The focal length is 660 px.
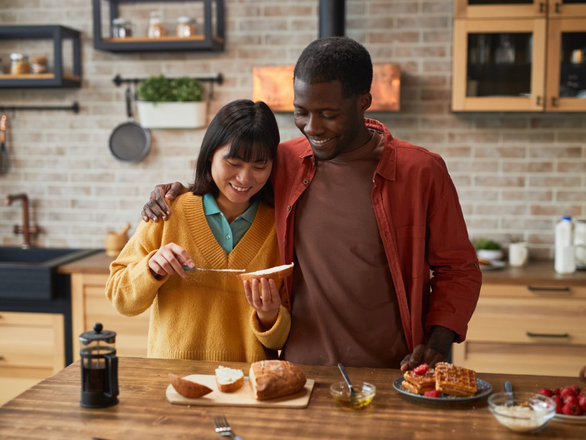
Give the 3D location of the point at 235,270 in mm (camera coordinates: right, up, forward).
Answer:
(-160, -141, 1846)

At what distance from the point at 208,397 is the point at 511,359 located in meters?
2.11

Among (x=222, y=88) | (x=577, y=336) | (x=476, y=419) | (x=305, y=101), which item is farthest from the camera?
(x=222, y=88)

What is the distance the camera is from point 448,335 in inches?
73.9

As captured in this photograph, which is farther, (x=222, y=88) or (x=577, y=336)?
(x=222, y=88)

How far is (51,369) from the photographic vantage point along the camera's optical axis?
341 cm

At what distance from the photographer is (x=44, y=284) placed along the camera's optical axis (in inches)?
131

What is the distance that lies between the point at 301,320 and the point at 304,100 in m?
0.63

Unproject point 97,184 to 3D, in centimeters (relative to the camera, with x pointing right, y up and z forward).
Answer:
(-117, 21, 395)

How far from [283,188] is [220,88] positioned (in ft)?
6.44

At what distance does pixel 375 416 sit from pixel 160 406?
19.0 inches

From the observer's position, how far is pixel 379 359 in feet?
6.27

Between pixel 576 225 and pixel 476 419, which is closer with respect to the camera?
pixel 476 419

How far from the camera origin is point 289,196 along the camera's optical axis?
77.1 inches

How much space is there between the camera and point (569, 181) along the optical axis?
12.0 ft

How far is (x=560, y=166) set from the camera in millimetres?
3646

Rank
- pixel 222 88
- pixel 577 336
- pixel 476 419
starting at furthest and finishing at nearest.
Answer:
pixel 222 88 > pixel 577 336 > pixel 476 419

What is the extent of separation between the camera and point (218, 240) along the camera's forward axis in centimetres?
197

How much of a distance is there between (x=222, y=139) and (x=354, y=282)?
1.81 ft

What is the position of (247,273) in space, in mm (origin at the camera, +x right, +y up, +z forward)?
(-122, -143, 1767)

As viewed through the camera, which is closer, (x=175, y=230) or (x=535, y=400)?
(x=535, y=400)

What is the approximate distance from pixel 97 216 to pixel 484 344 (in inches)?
91.0

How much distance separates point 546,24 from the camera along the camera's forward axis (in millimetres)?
3282
